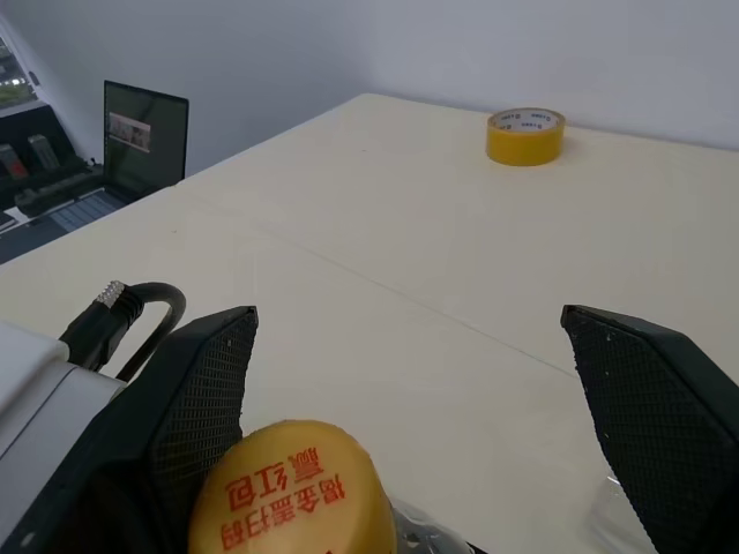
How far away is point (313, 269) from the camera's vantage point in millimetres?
410

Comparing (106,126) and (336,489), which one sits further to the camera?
(106,126)

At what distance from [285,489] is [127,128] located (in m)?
0.973

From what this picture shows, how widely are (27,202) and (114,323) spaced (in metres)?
0.942

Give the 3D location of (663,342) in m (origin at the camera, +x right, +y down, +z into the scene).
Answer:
(0.049, 0.011, 0.073)

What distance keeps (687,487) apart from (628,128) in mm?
585

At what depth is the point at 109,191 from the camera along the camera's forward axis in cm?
91.0

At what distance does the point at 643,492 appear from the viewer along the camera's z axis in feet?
0.242

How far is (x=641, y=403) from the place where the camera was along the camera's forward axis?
0.074 m

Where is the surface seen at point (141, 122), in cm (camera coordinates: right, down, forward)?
(-41.9, -29.2, 85.3)

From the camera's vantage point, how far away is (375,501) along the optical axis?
0.068m

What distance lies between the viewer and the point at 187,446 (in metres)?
0.064

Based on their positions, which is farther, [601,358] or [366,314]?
[366,314]

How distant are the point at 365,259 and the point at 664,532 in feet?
1.155

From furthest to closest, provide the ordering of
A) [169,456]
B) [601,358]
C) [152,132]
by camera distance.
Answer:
[152,132]
[601,358]
[169,456]

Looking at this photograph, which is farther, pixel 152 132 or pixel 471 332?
pixel 152 132

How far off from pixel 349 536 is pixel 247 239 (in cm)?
42.2

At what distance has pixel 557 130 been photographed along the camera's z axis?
0.490 metres

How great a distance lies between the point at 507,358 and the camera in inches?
12.10

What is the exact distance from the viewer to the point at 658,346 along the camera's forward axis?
7.2cm

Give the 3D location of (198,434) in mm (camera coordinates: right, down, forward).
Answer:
(-24, 23, 67)

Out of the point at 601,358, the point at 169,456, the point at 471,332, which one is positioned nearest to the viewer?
the point at 169,456

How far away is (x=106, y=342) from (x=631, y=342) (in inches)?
6.19
